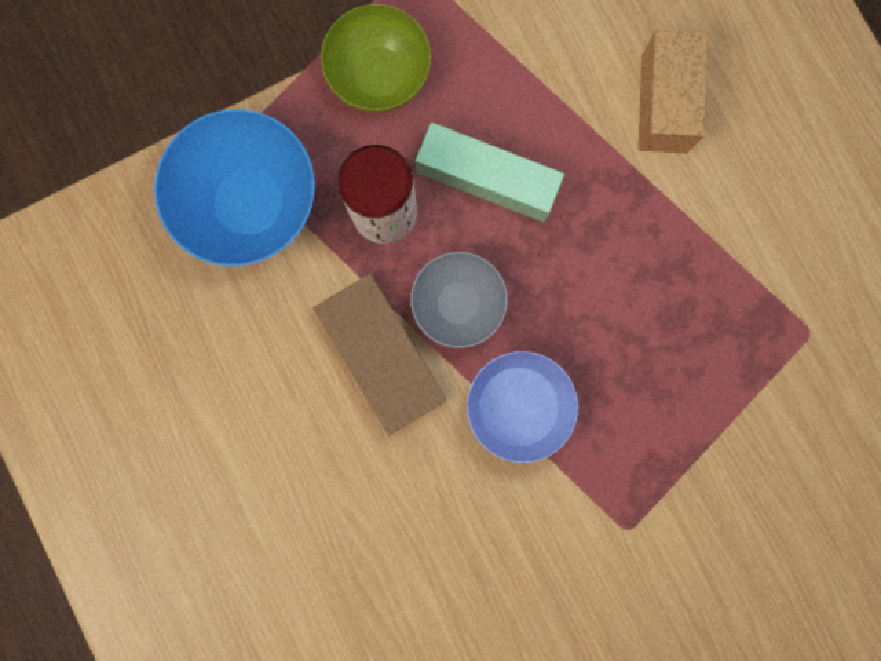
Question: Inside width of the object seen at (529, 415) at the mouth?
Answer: 0.103m

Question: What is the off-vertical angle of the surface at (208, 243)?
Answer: 37°

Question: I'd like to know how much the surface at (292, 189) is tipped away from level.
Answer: 48°

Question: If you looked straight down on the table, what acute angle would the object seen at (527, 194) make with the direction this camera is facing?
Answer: 66°

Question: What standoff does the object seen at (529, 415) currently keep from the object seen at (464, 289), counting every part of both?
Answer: 0.021m

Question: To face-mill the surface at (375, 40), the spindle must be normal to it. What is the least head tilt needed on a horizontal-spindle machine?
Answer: 59°

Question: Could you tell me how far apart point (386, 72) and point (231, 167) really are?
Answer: 0.185m

